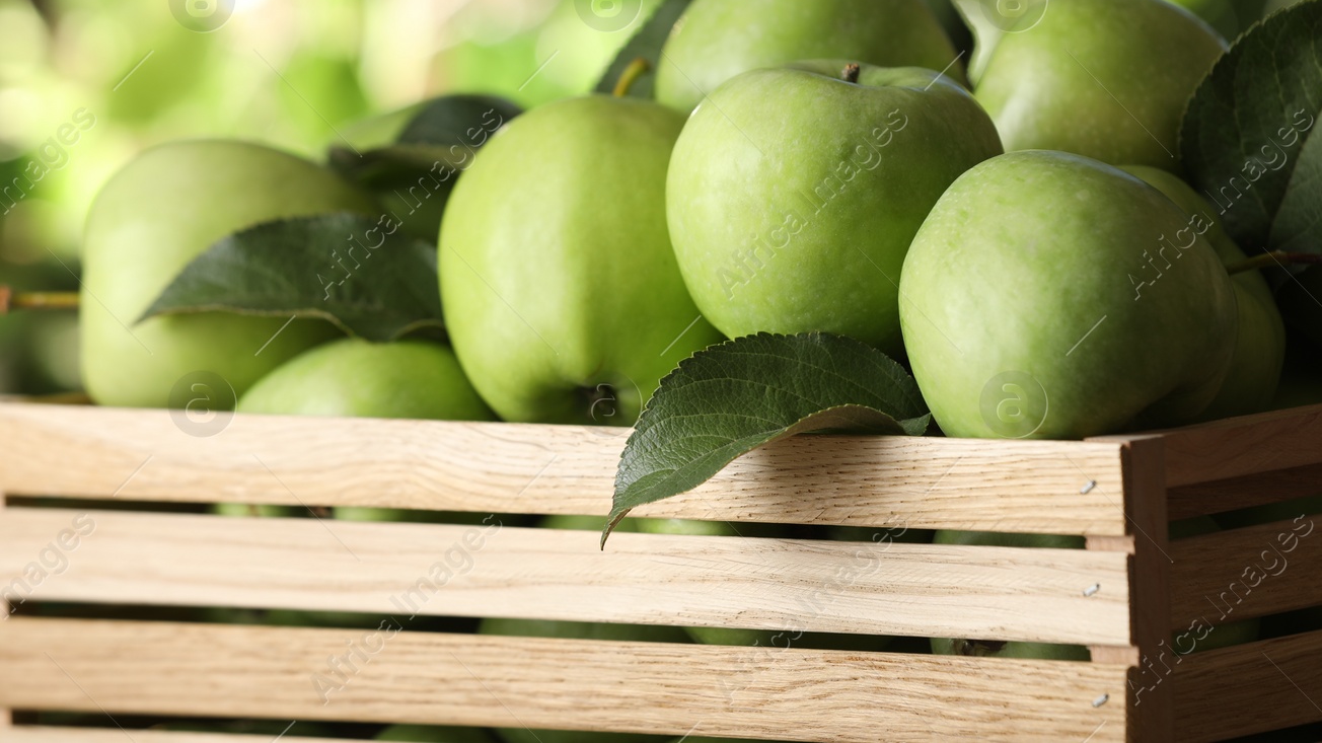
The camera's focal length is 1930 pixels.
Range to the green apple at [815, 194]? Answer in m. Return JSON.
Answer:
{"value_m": 0.428}
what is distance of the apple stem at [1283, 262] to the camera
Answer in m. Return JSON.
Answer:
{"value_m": 0.454}
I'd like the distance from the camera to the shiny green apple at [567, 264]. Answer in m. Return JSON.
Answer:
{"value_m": 0.460}
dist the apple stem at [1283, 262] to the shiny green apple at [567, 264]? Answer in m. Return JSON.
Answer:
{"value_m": 0.170}
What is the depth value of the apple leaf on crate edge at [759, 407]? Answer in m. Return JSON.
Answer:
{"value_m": 0.403}
